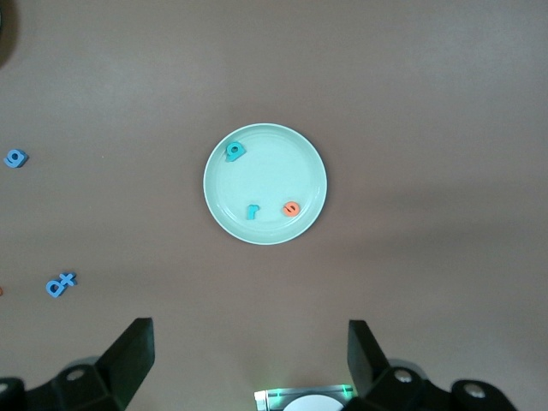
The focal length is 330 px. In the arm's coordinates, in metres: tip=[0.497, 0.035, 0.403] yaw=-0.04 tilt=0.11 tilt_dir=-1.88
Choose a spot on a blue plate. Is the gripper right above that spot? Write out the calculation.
Blue plate: at (263, 167)
Spot straight below the gripper: (273, 190)
Error right in the picture ≈ -0.018 m
Error up in the picture ≈ 0.039 m
Picture right, in the arm's axes = (cos(yaw), sin(yaw)) = (cos(-0.04), sin(-0.04)) = (0.999, -0.040)
Picture up, in the arm's axes = (-sin(yaw), cos(yaw)) = (0.040, 0.999)
Move = error right × picture right + error up × picture up = -0.018 × (0.999, -0.040) + 0.039 × (0.040, 0.999) = (-0.016, 0.040) m
Target = tip + move = (0.497, 0.035) + (-0.016, 0.040) = (0.481, 0.075) m
Distance to move = √((-0.016)² + 0.040²) = 0.043 m
Lined up (within 0.02 m)? 0.043 ≥ 0.02, so no
